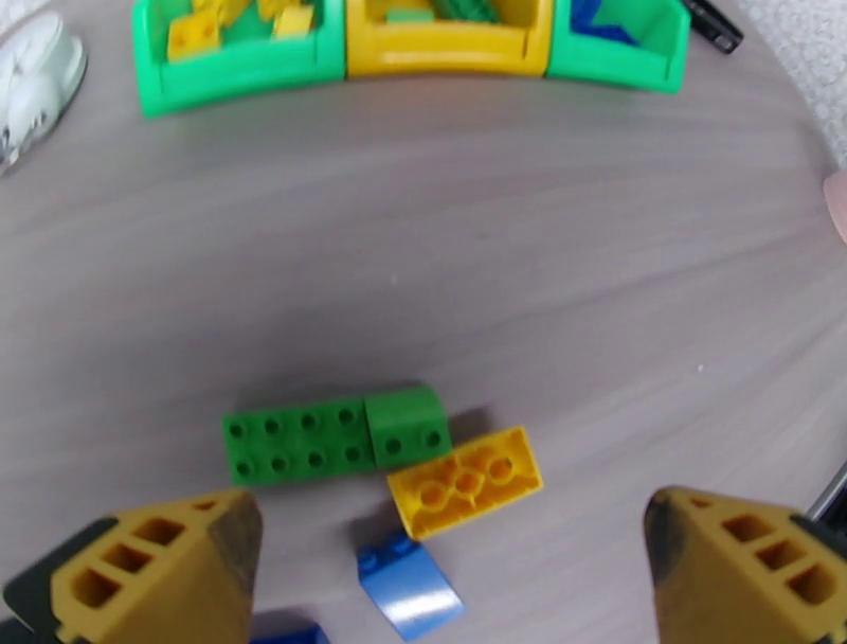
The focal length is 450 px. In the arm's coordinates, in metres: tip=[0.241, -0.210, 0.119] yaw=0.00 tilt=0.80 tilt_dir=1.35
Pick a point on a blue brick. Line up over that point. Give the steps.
Blue brick: pixel (409, 587)
Where the gripper would land: (399, 484)
Gap right in the picture: about 0.002 m
Gap up in the picture: about -0.044 m
Picture right, in the arm's axes = (cos(yaw), sin(yaw)) = (cos(0.00), sin(0.00)) = (1.000, 0.000)
Picture up, in the arm's axes = (-sin(yaw), cos(yaw)) = (0.000, 1.000)
Move = gap right * picture right + gap up * picture up = 0.002 * (1.000, 0.000) + (-0.044) * (0.000, 1.000) = (0.002, -0.044) m
Target = tip + move = (0.241, -0.210) + (0.002, -0.044) = (0.243, -0.254) m
Length of the move = sqrt(0.002^2 + (-0.044)^2) = 0.044 m
Already lined up (within 0.02 m)? 0.044 >= 0.02, so no
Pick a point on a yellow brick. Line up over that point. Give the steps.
Yellow brick: pixel (466, 495)
Where the gripper would land: (399, 484)
Gap right in the picture: about 0.029 m
Gap up in the picture: about -0.004 m
Picture right, in the arm's axes = (cos(yaw), sin(yaw)) = (cos(0.00), sin(0.00)) = (1.000, 0.000)
Picture up, in the arm's axes = (-sin(yaw), cos(yaw)) = (0.000, 1.000)
Move = gap right * picture right + gap up * picture up = 0.029 * (1.000, 0.000) + (-0.004) * (0.000, 1.000) = (0.029, -0.004) m
Target = tip + move = (0.241, -0.210) + (0.029, -0.004) = (0.270, -0.214) m
Length of the move = sqrt(0.029^2 + (-0.004)^2) = 0.029 m
Already lined up (within 0.02 m)? 0.029 >= 0.02, so no
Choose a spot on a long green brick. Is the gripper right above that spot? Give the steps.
Long green brick: pixel (299, 440)
Where the gripper would land: (399, 484)
Gap right in the picture: about -0.042 m
Gap up in the picture: about 0.017 m
Picture right, in the arm's axes = (cos(yaw), sin(yaw)) = (cos(0.00), sin(0.00)) = (1.000, 0.000)
Picture up, in the arm's axes = (-sin(yaw), cos(yaw)) = (0.000, 1.000)
Move = gap right * picture right + gap up * picture up = -0.042 * (1.000, 0.000) + 0.017 * (0.000, 1.000) = (-0.042, 0.017) m
Target = tip + move = (0.241, -0.210) + (-0.042, 0.017) = (0.199, -0.193) m
Length of the move = sqrt((-0.042)^2 + 0.017^2) = 0.045 m
Lined up (within 0.02 m)? 0.045 >= 0.02, so no
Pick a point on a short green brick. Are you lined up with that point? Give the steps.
Short green brick: pixel (408, 425)
Where the gripper would land: (399, 484)
Gap right in the picture: about 0.002 m
Gap up in the picture: about 0.026 m
Picture right, in the arm's axes = (cos(yaw), sin(yaw)) = (cos(0.00), sin(0.00)) = (1.000, 0.000)
Picture up, in the arm's axes = (-sin(yaw), cos(yaw)) = (0.000, 1.000)
Move = gap right * picture right + gap up * picture up = 0.002 * (1.000, 0.000) + 0.026 * (0.000, 1.000) = (0.002, 0.026) m
Target = tip + move = (0.241, -0.210) + (0.002, 0.026) = (0.243, -0.184) m
Length of the move = sqrt(0.002^2 + 0.026^2) = 0.026 m
Lined up (within 0.02 m)? 0.026 >= 0.02, so no
